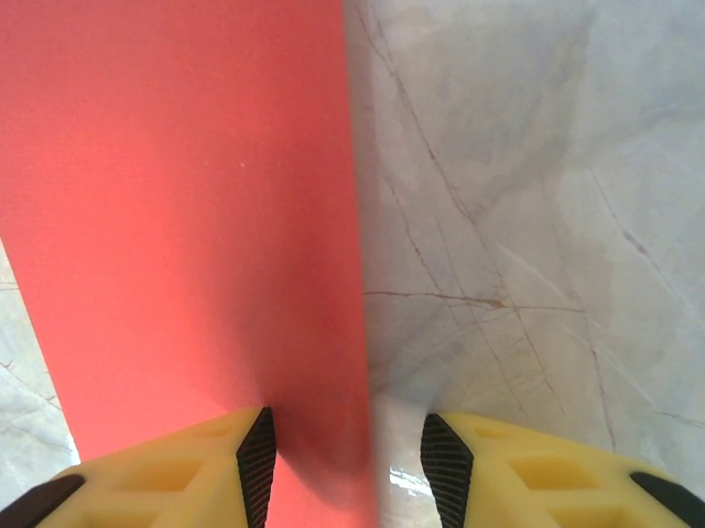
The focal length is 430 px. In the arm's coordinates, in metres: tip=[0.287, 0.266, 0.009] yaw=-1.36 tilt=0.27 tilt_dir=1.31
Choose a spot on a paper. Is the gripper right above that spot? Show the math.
Paper: pixel (187, 220)
Going straight down, the gripper lands at: (354, 428)
Offset right in the image ≈ -0.032 m
Offset up in the image ≈ 0.045 m
Image right, in the arm's axes = (cos(yaw), sin(yaw)) = (cos(-1.36), sin(-1.36)) = (0.209, -0.978)
Image up, in the arm's axes = (-sin(yaw), cos(yaw)) = (0.978, 0.209)
Move = offset right · image right + offset up · image up = -0.032 · (0.209, -0.978) + 0.045 · (0.978, 0.209) = (0.037, 0.041) m
Target = tip + move = (0.287, 0.266) + (0.037, 0.041) = (0.324, 0.307) m
Distance to move = √(0.037² + 0.041²) = 0.055 m
Lined up (within 0.02 m)? 0.055 ≥ 0.02, so no
